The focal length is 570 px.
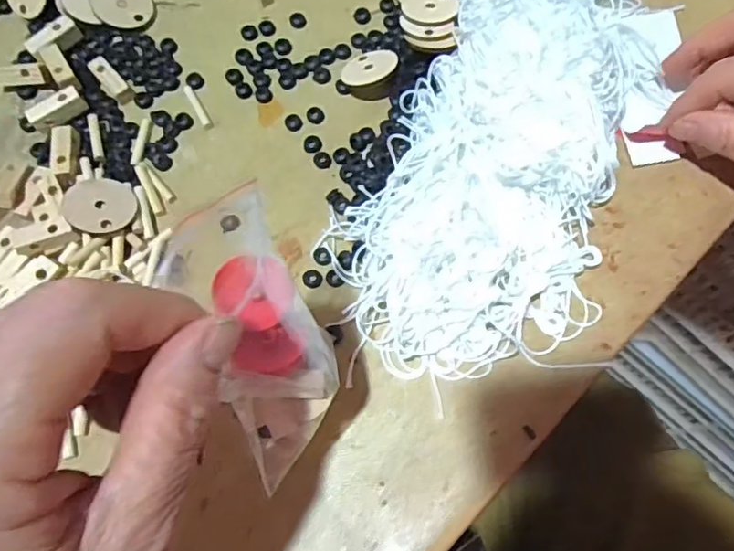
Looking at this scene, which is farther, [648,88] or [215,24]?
[215,24]

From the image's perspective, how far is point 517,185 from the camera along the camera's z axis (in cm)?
29.9

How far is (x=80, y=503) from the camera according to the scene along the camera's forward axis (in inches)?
5.66

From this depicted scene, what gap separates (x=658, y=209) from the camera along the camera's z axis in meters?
0.305

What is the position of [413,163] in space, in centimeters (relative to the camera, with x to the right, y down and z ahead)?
(2.5, -5.7, 29.8)

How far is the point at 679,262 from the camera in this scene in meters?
0.292

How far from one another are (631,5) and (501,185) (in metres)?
0.163

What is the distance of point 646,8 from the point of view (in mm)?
354

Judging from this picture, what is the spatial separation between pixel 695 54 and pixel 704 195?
7.4 centimetres

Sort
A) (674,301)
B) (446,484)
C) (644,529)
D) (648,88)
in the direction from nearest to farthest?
(446,484)
(648,88)
(644,529)
(674,301)

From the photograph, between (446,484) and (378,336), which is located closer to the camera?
(446,484)

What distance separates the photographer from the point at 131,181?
0.333 meters

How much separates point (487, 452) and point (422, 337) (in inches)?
2.53

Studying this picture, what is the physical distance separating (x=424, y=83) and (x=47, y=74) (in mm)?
220

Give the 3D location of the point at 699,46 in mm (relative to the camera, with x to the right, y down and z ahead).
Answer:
(175, -120, 294)

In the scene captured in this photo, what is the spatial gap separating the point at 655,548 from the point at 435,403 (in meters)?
0.212

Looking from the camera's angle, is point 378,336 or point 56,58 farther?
point 56,58

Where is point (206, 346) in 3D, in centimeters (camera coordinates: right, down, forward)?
(-4.3, 2.0, 15.9)

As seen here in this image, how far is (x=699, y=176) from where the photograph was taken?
12.16 inches

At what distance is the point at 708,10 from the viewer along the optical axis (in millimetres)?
348

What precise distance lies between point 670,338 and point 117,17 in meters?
0.617

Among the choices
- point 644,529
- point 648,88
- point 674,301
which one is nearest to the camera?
point 648,88

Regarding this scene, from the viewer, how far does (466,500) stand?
26.2 cm
